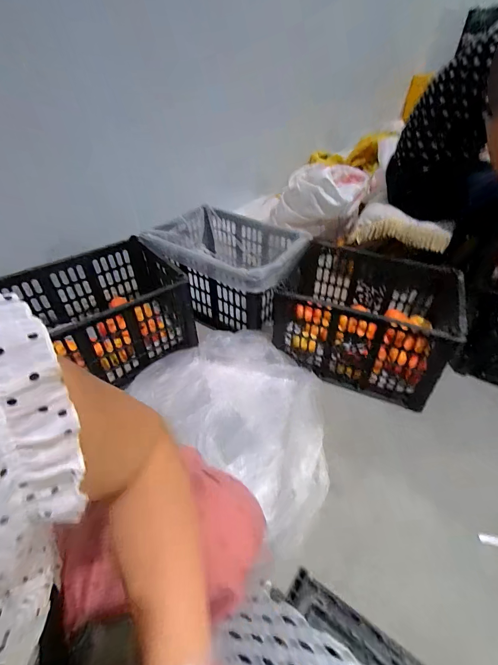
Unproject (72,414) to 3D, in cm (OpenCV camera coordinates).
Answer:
(-9.0, 4.2, 17.2)

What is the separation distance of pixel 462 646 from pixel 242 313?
841mm

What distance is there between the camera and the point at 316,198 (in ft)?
3.939

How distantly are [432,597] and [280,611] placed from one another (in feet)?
1.191

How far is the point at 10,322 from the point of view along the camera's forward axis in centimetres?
16.3

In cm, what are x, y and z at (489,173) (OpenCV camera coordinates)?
(71.9, -47.5, 92.3)

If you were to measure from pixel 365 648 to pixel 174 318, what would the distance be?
816mm

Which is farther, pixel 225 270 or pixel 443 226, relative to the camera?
pixel 443 226

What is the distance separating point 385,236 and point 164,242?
767mm

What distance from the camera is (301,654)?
1.263 feet

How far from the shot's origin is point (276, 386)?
0.937 m

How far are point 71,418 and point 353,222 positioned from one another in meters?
1.445

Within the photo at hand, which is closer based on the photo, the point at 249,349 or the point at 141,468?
the point at 141,468

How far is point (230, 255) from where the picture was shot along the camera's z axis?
1273mm

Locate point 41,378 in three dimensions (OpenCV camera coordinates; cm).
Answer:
(-9.5, 2.1, 15.5)

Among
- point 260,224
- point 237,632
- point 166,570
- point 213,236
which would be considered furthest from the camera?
point 213,236

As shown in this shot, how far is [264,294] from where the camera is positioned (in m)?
0.968

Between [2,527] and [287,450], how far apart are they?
696 millimetres

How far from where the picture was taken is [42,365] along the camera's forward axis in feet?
0.506

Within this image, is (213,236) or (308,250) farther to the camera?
(213,236)

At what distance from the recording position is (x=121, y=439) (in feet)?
1.021

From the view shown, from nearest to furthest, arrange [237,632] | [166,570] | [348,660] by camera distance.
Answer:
[166,570] → [348,660] → [237,632]

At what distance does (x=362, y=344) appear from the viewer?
854 mm
